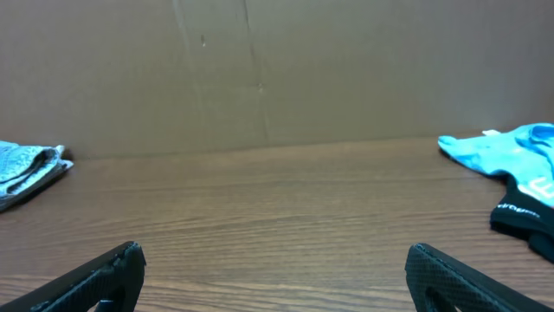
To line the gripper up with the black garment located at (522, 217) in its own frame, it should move 11.2 in to the right and 5.0 in down.
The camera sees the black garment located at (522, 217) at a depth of 12.6 in.
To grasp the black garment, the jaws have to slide right.
